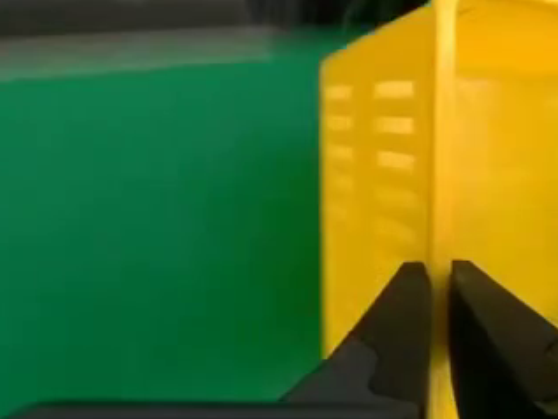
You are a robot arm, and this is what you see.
Between pixel (261, 90) and pixel (544, 333), the nearer to the camera turns out to be pixel (544, 333).
The distance between the lens and pixel (451, 273) is 9.6 cm.
The nearer to the camera, of pixel (486, 365) and pixel (263, 164), is pixel (486, 365).
Along the camera's viewing axis, pixel (425, 384) is 6.3 cm out.
Along the camera's viewing axis, pixel (349, 379) is 6.3 cm out.
Going straight from pixel (544, 333) to pixel (451, 273) covers 2.6 cm.
